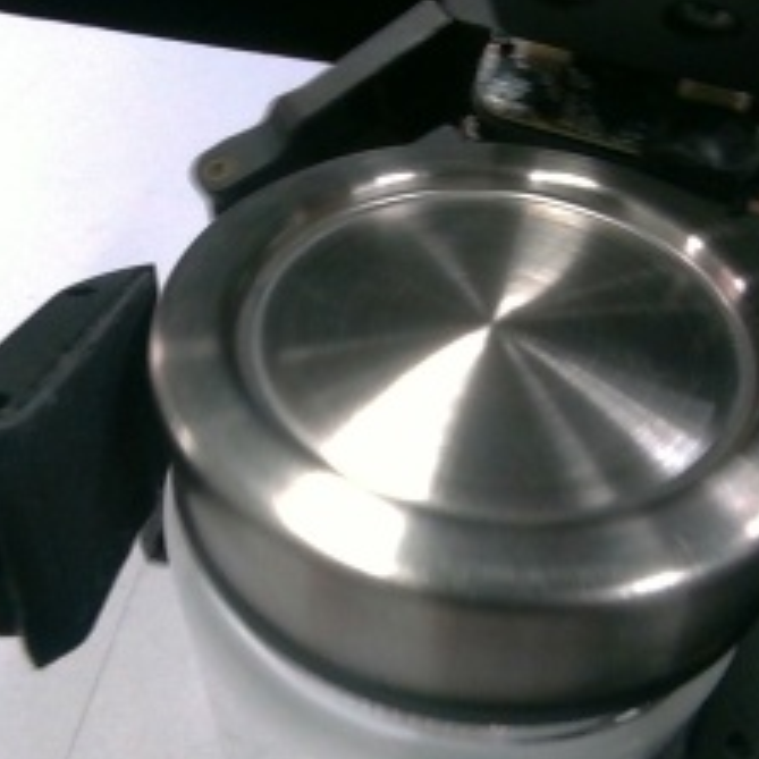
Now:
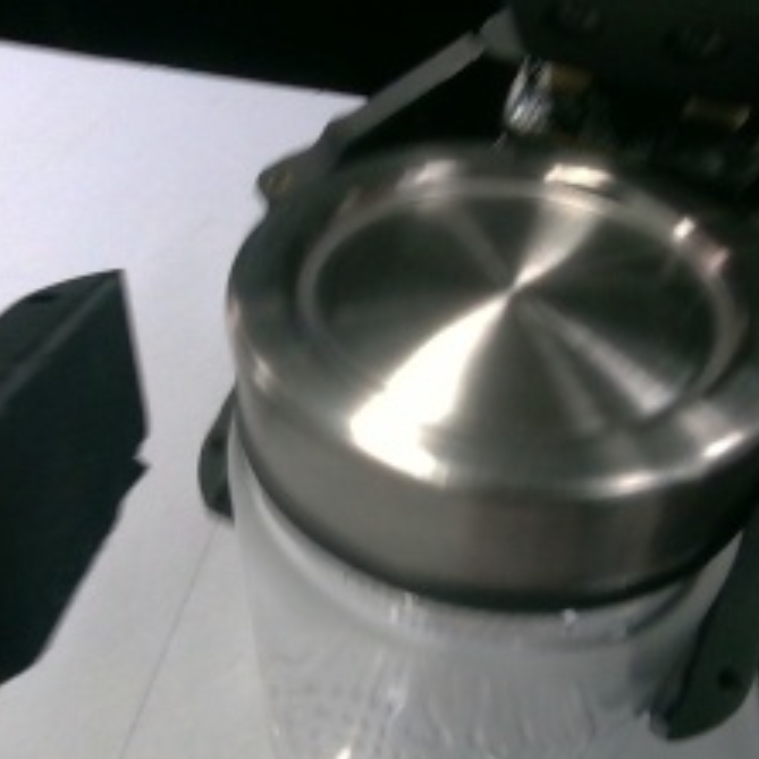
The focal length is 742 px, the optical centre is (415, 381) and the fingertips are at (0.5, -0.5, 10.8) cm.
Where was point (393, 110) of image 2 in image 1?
[347, 86]
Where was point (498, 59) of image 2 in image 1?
[467, 28]
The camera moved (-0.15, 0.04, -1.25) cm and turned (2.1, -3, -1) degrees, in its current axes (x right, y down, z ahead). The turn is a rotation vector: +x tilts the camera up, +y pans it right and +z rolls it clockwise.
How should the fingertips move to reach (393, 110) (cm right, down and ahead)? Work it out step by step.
In image 1: (347, 86)
Lens distortion: small
With the camera's turn undone = (347, 86) rotated by (-2.1, 3, 1) degrees = (392, 117)
Disparity in y = 117 - 110 = 7 px, too small to triangulate
Depth by eye ≈ 14.5 cm
Right of the camera = (x - centre x) · depth / focal length = (393 - 415) · 14.5 / 742 = -0.4 cm
Down from the camera = (y - centre y) · depth / focal length = (110 - 381) · 14.5 / 742 = -5.3 cm
From the fingertips = (right, down, depth) - fingertips = (-0.4, -5.3, 14.5) - (0.5, -0.5, 10.8) = (-0.9, -4.8, 3.7) cm
Would the fingertips close on that exact spot? no
